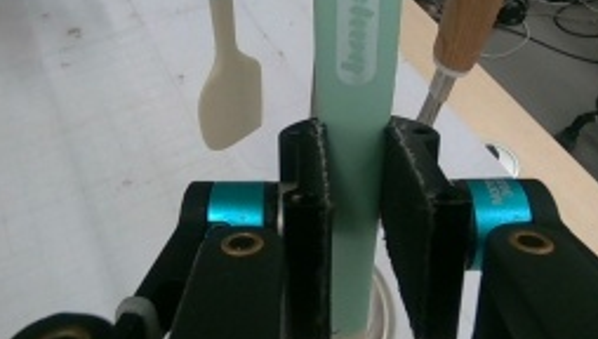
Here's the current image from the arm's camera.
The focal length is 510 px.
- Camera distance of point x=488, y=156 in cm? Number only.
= 52.1
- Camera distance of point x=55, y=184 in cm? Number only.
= 49.3
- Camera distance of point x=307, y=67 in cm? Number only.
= 58.8
